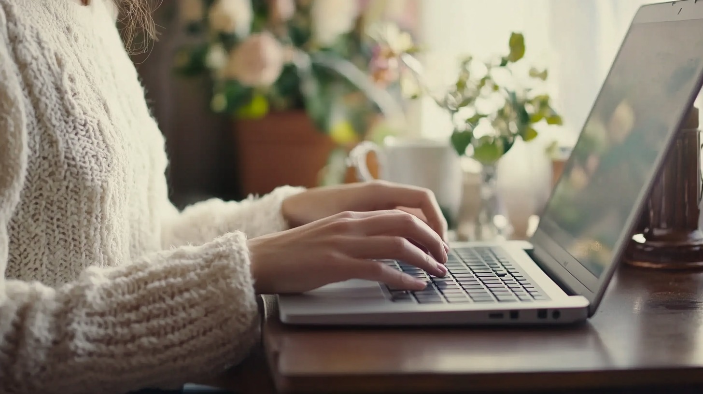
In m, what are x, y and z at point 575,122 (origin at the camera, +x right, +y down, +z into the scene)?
(0.39, -0.13, 1.28)

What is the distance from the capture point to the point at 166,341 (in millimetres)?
591

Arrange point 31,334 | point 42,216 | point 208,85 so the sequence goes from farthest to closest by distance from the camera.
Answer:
point 208,85, point 42,216, point 31,334

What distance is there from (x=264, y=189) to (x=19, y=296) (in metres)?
1.19

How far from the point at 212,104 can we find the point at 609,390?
145 centimetres

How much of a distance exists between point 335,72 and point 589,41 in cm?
67

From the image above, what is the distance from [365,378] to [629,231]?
11.7 inches

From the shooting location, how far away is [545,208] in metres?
0.94

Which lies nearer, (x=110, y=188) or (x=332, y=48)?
(x=110, y=188)

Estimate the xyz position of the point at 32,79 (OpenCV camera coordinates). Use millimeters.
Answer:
(-299, -110, 684)

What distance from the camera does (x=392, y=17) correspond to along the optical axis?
167 centimetres

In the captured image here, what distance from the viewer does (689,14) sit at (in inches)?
29.3

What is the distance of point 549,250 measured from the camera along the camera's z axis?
2.79ft

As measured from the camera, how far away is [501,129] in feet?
3.51

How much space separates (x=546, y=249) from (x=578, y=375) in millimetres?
346

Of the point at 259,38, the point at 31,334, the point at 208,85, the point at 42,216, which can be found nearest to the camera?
the point at 31,334

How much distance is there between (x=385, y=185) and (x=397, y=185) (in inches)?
0.6

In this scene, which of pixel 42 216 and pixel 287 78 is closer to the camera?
pixel 42 216

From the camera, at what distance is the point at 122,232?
786 millimetres

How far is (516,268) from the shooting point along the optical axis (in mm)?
788

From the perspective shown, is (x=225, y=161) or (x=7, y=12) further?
(x=225, y=161)

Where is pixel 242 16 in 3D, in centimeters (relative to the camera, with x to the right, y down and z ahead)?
(-25, -42, 170)

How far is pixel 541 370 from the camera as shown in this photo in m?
0.53
